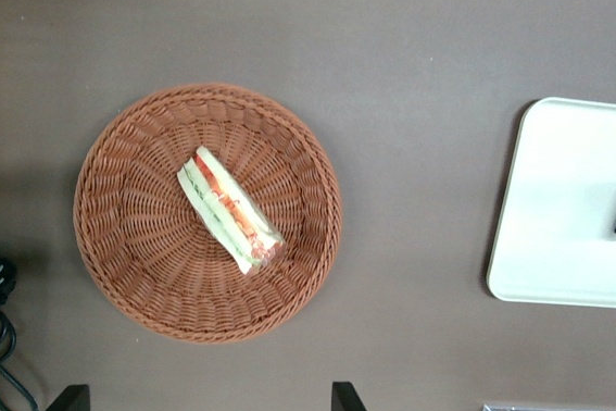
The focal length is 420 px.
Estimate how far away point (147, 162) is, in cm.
48.5
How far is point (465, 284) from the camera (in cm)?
56.5
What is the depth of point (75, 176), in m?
0.495
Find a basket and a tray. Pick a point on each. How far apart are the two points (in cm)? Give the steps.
Basket: at (138, 226), depth ~ 50.3 cm
Tray: at (561, 214), depth ~ 55.1 cm
Offset in the image plane ~ 54.1 cm
Depth offset = 55.1 - 50.3 = 4.8 cm
Straight-line distance = sqrt(offset in the image plane**2 + depth offset**2) = sqrt(54.1**2 + 4.8**2) = 54.3 cm
